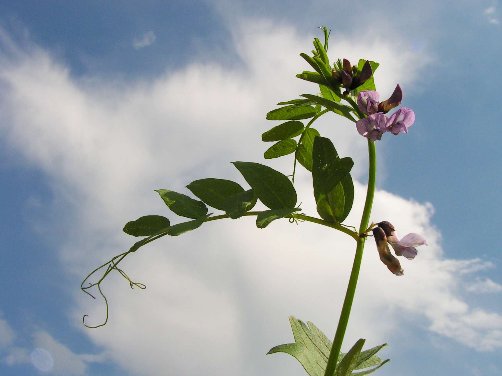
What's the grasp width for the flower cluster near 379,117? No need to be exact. 16 mm
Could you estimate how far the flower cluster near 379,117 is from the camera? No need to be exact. 163 mm
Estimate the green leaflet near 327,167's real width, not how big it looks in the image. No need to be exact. 10 mm
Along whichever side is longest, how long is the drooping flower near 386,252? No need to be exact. 14 mm
